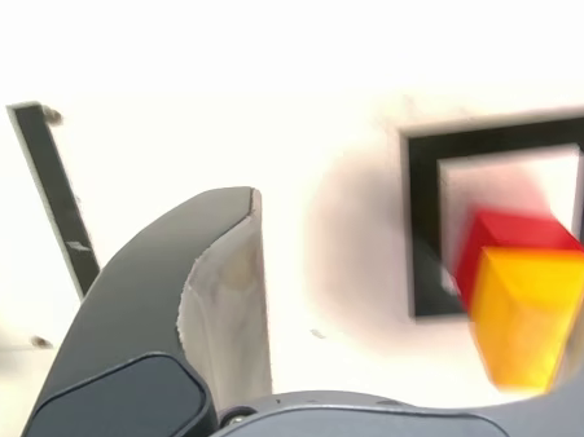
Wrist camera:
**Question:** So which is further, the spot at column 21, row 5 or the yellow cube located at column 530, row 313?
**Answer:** the spot at column 21, row 5

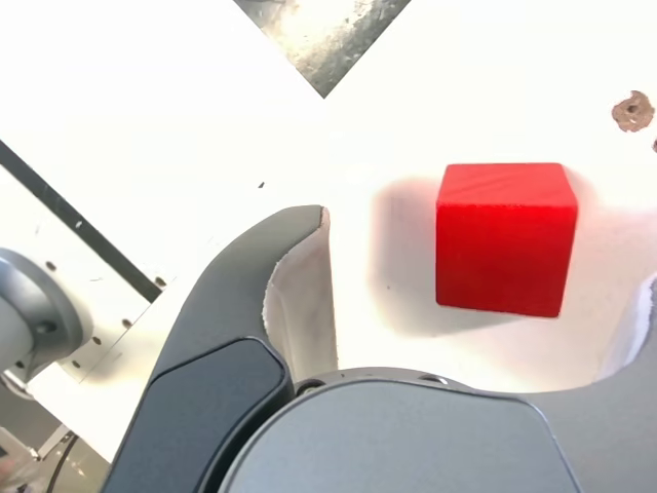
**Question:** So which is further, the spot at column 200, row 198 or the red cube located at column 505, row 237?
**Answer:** the spot at column 200, row 198

